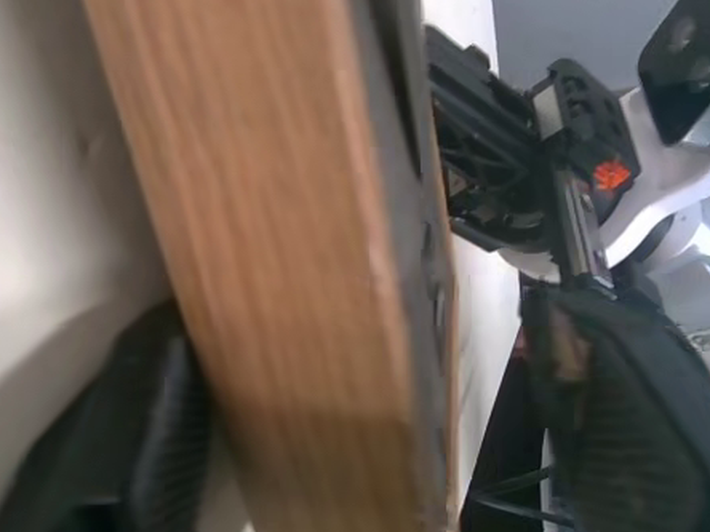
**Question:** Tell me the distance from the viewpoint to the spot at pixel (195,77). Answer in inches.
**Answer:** 2.4 in

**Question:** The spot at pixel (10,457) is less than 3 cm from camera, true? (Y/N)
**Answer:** N

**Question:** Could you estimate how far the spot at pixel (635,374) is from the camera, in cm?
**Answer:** 7.3 cm

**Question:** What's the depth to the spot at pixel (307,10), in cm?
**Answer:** 5.7 cm

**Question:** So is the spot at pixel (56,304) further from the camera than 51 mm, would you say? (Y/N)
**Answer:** Y

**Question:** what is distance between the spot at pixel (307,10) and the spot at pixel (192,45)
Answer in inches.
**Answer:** 0.5 in

